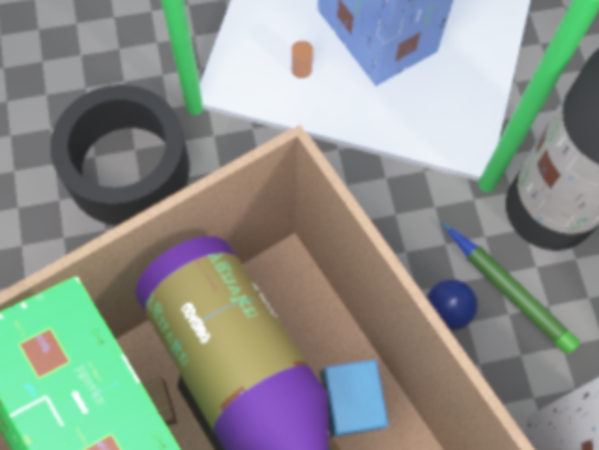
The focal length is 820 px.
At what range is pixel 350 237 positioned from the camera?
523 millimetres

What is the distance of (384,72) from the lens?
0.69m

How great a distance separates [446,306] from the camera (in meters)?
0.61

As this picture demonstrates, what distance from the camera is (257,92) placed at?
0.71 m

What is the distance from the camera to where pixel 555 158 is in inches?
22.17

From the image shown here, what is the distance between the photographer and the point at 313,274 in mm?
653

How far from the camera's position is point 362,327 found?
0.63 meters

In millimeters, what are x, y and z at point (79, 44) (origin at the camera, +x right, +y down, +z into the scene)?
(-193, -159, 732)

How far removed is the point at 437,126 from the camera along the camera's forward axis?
2.287 ft

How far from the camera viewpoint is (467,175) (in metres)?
0.69
